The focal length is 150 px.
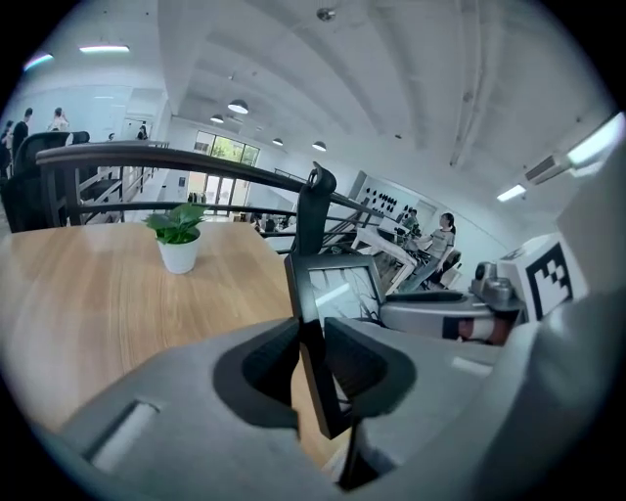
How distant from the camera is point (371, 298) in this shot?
5.49 inches

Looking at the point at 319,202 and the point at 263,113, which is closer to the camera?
the point at 319,202

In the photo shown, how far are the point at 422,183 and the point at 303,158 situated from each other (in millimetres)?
4907

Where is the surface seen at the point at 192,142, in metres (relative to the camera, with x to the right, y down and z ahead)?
(-4.628, -4.070, 4.075)

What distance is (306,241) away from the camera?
2.988ft

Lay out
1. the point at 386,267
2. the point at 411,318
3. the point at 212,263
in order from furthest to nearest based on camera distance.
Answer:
the point at 386,267
the point at 212,263
the point at 411,318

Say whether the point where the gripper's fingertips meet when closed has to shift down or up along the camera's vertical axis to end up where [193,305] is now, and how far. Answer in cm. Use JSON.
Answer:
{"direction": "down", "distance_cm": 7.3}

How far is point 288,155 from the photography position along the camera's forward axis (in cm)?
618.9

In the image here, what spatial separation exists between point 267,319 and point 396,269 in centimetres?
382.9

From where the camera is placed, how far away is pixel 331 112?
3886mm

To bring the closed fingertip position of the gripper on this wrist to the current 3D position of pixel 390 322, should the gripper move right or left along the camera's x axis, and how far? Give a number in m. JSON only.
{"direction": "right", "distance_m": 0.069}

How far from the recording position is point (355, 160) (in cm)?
511.7

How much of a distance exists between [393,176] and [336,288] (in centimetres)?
570.8

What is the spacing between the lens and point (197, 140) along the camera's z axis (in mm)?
4202

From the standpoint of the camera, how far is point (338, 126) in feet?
15.463

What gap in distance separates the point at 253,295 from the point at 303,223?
525 millimetres

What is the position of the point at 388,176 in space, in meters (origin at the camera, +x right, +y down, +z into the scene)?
(2.705, -2.464, 4.547)

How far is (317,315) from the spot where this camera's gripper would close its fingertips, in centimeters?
0.4

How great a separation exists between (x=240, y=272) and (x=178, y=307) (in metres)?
0.192

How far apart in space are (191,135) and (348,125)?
5992mm

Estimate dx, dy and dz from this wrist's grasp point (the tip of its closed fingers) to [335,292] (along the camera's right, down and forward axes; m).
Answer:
(0.014, -0.013, 0.018)

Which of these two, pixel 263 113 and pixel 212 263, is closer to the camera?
pixel 212 263

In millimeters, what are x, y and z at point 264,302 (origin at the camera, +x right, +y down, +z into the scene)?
(-118, 141, 350)

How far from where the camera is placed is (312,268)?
0.127 meters

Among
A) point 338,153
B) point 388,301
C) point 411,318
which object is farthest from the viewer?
point 338,153

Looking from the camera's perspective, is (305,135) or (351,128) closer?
(351,128)

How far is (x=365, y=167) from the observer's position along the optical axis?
4977 millimetres
